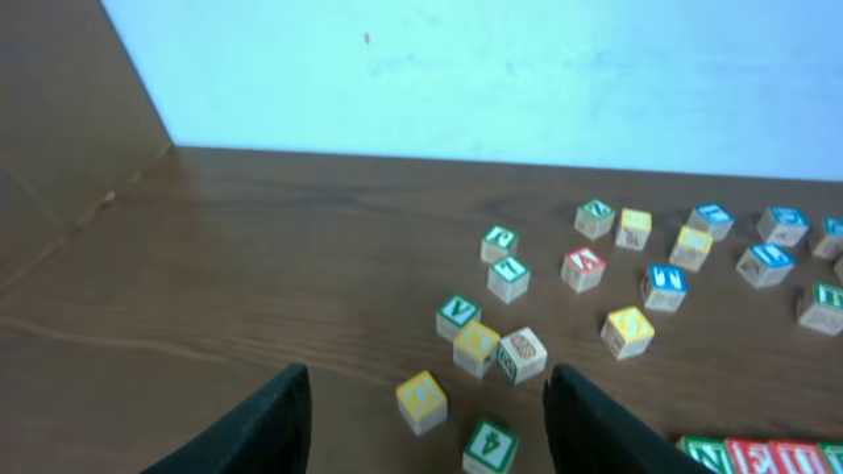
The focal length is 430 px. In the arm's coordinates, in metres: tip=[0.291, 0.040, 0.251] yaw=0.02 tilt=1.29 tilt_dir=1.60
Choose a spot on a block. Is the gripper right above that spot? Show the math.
Block: at (423, 402)
Spot straight below the gripper: below the image
Offset right in the image ≈ -0.006 m
Offset up in the image ≈ 0.109 m
Image right, in the arm's axes = (cos(yaw), sin(yaw)) = (cos(0.02), sin(0.02)) = (1.000, 0.020)
Image up, in the arm's axes = (-sin(yaw), cos(yaw)) = (-0.020, 1.000)
Move = offset right × image right + offset up × image up = -0.006 × (1.000, 0.020) + 0.109 × (-0.020, 1.000) = (-0.008, 0.109) m
New position = tip + move = (0.291, 0.040) + (-0.008, 0.109) = (0.283, 0.149) m
Distance to move = √((-0.008)² + 0.109²) = 0.109 m
Lined up (within 0.02 m)? 0.109 ≥ 0.02, so no
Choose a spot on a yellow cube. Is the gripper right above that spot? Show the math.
Yellow cube: at (476, 342)
Spot straight below the gripper: below the image
Offset right in the image ≈ 0.039 m
Offset up in the image ≈ 0.160 m
Image right, in the arm's axes = (cos(yaw), sin(yaw)) = (cos(0.02), sin(0.02)) = (1.000, 0.020)
Image up, in the arm's axes = (-sin(yaw), cos(yaw)) = (-0.020, 1.000)
Move = offset right × image right + offset up × image up = 0.039 × (1.000, 0.020) + 0.160 × (-0.020, 1.000) = (0.036, 0.161) m
New position = tip + move = (0.291, 0.040) + (0.036, 0.161) = (0.327, 0.201) m
Distance to move = √(0.036² + 0.161²) = 0.165 m
Lined up (within 0.02 m)? 0.165 ≥ 0.02, so no
